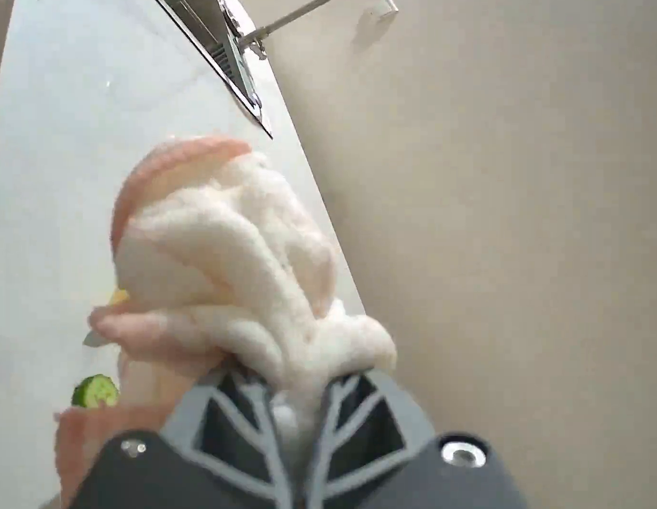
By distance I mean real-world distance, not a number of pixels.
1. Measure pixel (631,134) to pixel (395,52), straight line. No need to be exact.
About 0.68 meters
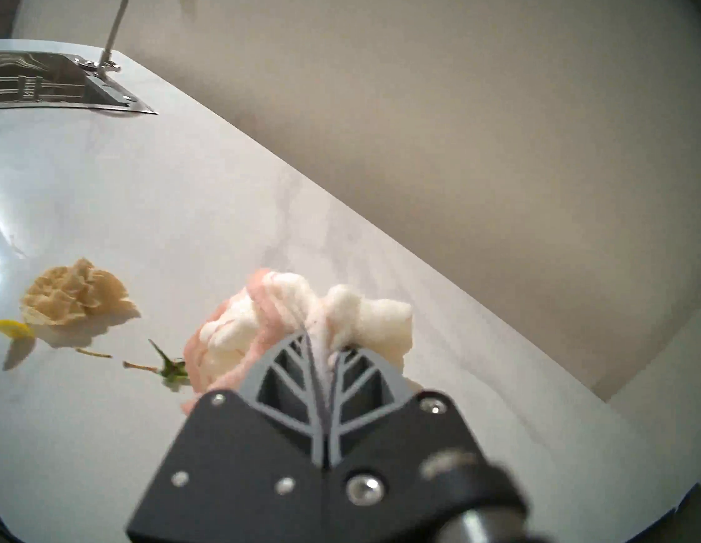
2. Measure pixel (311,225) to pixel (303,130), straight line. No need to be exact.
About 0.52 meters
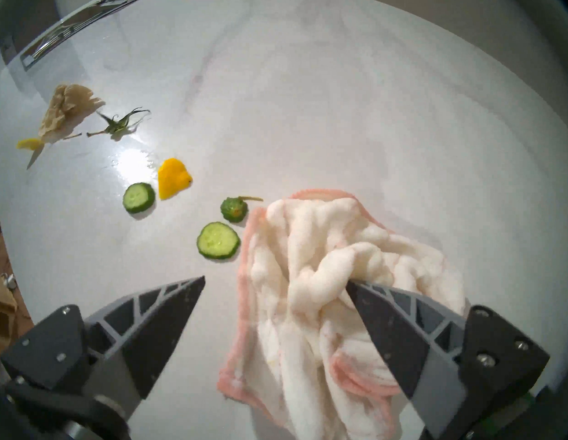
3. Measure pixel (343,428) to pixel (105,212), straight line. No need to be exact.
About 0.23 meters
